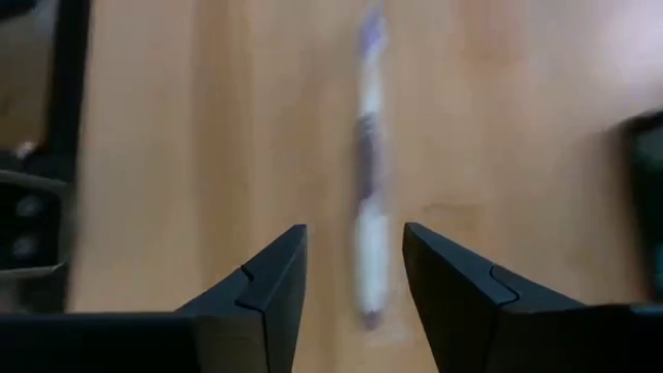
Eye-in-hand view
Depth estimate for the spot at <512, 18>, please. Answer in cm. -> 22.8 cm
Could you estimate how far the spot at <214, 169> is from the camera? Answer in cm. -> 19.4 cm
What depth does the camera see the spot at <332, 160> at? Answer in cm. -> 19.8 cm
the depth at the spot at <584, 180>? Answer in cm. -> 20.6 cm
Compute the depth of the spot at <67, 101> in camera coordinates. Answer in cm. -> 19.6 cm
